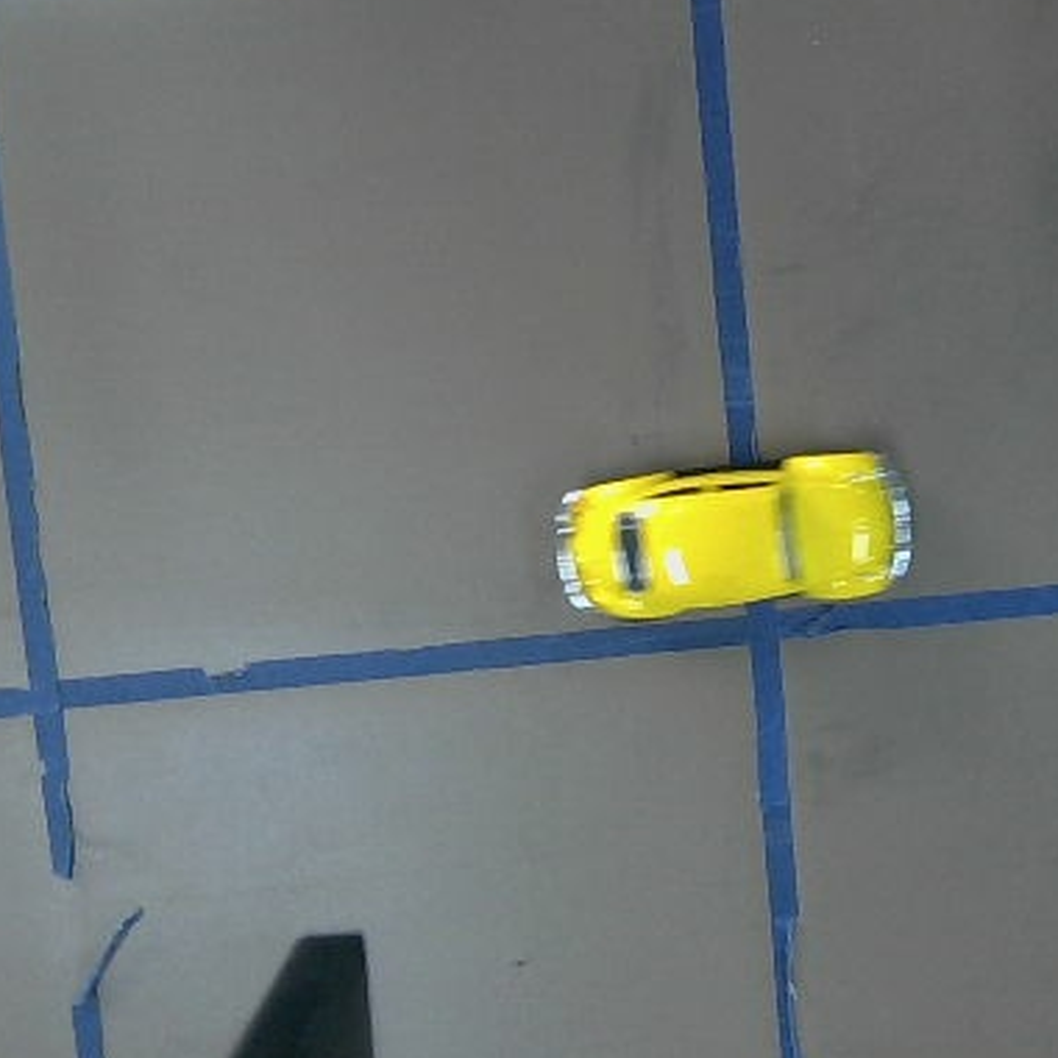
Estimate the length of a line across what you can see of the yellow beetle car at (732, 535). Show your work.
Physical size ≈ 4.2 cm
Opposite edges: (727, 471), (739, 601)
Size in pixels = √((739 − 727)² + (601 − 471)²) = 131 px
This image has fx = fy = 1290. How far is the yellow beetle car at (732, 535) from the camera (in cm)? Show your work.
Distance = focal length × physical size ÷ size in pixels = 1290 × 4.2 ÷ 131 = 41.4 cm
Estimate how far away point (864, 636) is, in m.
0.440
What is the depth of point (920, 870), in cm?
44.6
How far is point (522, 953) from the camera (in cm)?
44.7
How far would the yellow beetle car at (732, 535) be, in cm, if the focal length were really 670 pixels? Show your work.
Distance = focal length × physical size ÷ size in pixels = 670 × 4.2 ÷ 131 = 21.5 cm
